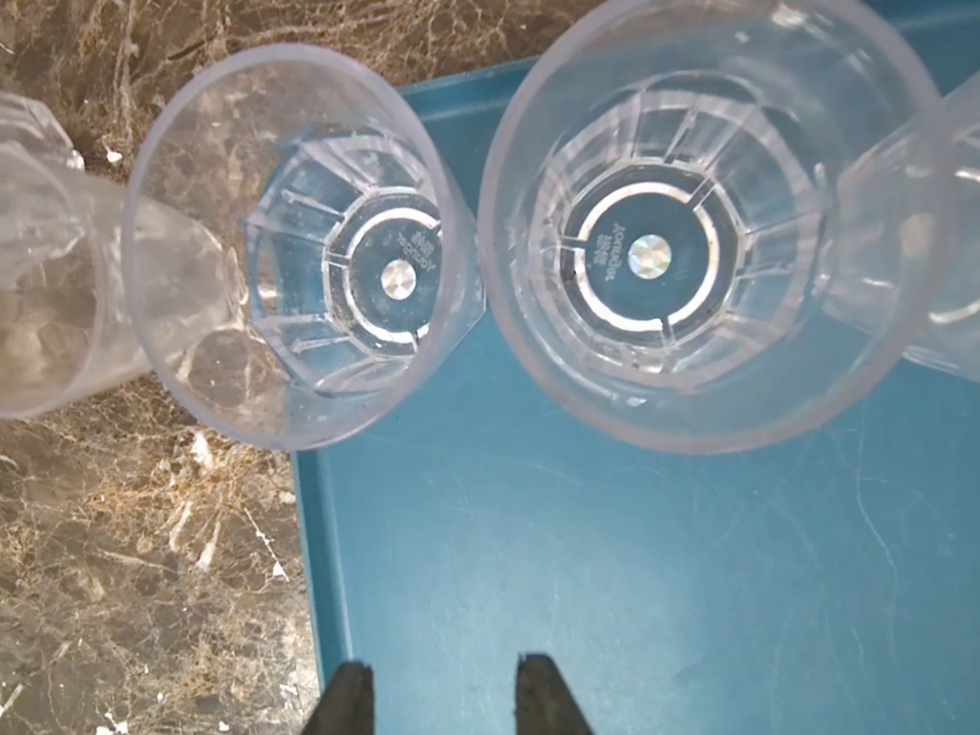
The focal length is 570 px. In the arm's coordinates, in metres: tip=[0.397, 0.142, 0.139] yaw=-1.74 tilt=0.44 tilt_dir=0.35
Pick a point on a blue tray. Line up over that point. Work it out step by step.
Blue tray: pixel (846, 624)
Going straight down, the gripper lands at: (521, 483)
Offset right in the image ≈ 0.110 m
Offset up in the image ≈ -0.038 m
Image right, in the arm's axes = (cos(yaw), sin(yaw)) = (cos(-1.74), sin(-1.74)) = (-0.168, -0.986)
Image up, in the arm's axes = (-sin(yaw), cos(yaw)) = (0.986, -0.168)
Move = offset right × image right + offset up × image up = 0.110 × (-0.168, -0.986) + (-0.038) × (0.986, -0.168) = (-0.056, -0.102) m
New position = tip + move = (0.397, 0.142) + (-0.056, -0.102) = (0.341, 0.040) m
Length of the move = √((-0.056)² + (-0.102)²) = 0.116 m
Lined up before moving (within 0.02 m)? 0.116 ≥ 0.02, so no
